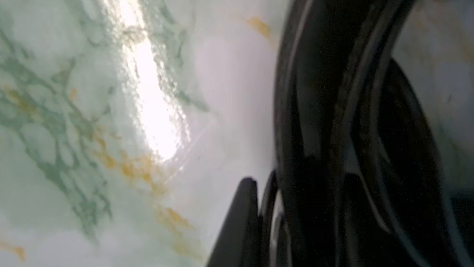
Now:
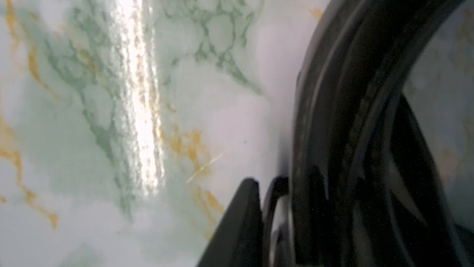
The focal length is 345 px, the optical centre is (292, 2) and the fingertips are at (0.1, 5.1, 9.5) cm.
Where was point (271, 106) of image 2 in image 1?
[220, 121]
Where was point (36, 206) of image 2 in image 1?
out of view
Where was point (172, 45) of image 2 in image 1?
[104, 74]
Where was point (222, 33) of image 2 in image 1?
[156, 55]
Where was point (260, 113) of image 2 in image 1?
[210, 129]
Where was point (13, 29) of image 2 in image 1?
out of view
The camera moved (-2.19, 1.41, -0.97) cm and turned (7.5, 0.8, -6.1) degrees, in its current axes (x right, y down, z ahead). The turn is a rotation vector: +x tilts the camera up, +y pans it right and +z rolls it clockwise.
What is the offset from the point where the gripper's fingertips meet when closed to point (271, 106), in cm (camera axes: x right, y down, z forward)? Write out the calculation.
Same point in image 1: (220, 121)
Lens distortion: small
Without the rotation = (220, 121) rotated by (-7.5, -0.8, 6.1) degrees = (195, 165)
Parallax in x = 195 - 271 = -76 px
Pixels from centre = 195 - 292 = -97 px
Depth = (focal length × move right - pixels from centre × move ahead) / parallax = (345 × (-2.19) - (-97) × (-0.97)) / (-76) = (-755.55 - 94.09) / (-76) = -849.64 / (-76) = 11.2 cm
Right of the camera ≈ -0.7 cm
Down from the camera ≈ 3.2 cm
Offset = (right, down, depth) - fingertips = (-0.7, 3.2, 11.2) - (0.1, 5.1, 9.5) = (-0.8, -1.9, 1.7) cm
Between the fingers? no
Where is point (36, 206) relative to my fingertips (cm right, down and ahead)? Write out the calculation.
Same point in image 1: out of view, so can't triangulate
Depth by eye ≈ 10.8 cm
Right of the camera ≈ -8.1 cm
Down from the camera ≈ 6.0 cm
Offset = (right, down, depth) - fingertips = (-8.1, 6.0, 10.8) - (0.1, 5.1, 9.5) = (-8.2, 0.9, 1.3) cm
Between the fingers? no
